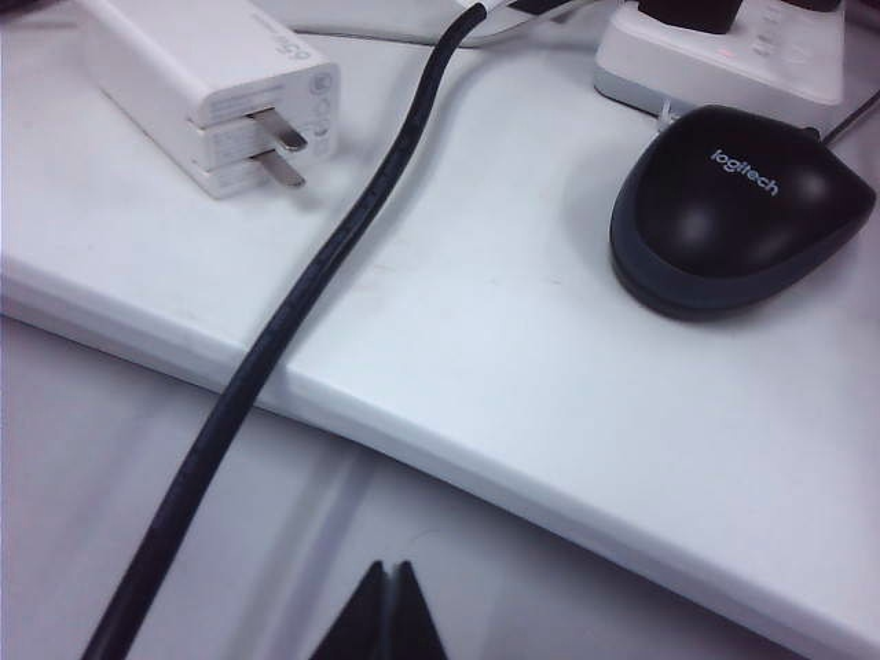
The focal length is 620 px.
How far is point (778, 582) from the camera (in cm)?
12.9
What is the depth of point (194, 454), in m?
0.13
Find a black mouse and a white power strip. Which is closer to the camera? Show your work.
Black mouse: pixel (736, 206), depth ≈ 16.5 cm
White power strip: pixel (715, 57), depth ≈ 23.2 cm
Depths: 16.5 < 23.2
Answer: black mouse
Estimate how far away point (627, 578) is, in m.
0.15
